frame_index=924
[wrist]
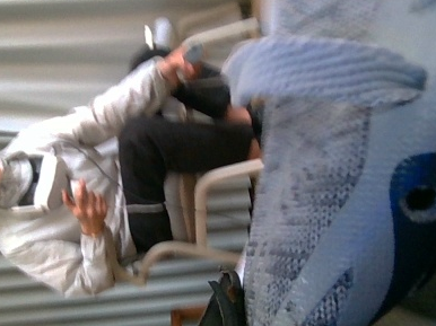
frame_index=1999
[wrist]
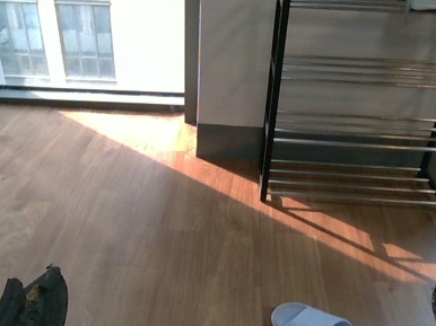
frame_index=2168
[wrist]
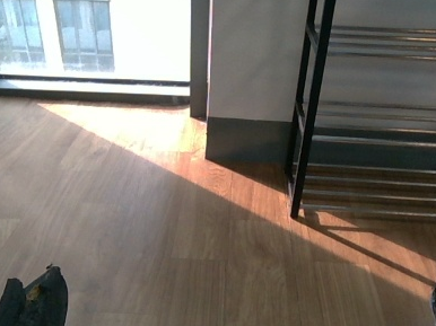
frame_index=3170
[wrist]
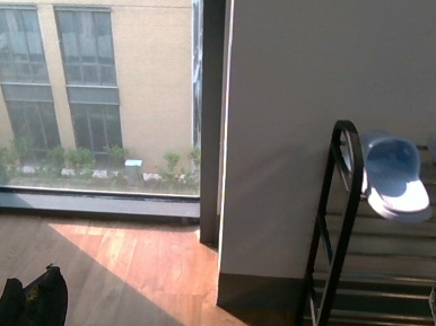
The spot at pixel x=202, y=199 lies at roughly 112.7 cm from the camera.
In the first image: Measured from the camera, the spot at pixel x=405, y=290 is 6.5 cm away.
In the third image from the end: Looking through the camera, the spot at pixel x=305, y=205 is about 106.5 cm away.
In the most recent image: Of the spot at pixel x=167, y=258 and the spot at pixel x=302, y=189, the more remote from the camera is the spot at pixel x=167, y=258.
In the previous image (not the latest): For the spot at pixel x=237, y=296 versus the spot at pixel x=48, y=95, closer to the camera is the spot at pixel x=237, y=296.
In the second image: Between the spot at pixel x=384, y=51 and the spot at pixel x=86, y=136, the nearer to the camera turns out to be the spot at pixel x=384, y=51.
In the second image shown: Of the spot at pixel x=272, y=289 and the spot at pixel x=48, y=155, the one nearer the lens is the spot at pixel x=272, y=289.
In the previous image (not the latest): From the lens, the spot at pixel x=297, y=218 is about 94.9 cm away.
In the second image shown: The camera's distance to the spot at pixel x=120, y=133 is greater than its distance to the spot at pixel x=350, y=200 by 31.3 cm.
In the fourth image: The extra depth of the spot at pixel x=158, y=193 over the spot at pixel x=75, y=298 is 39.0 cm.
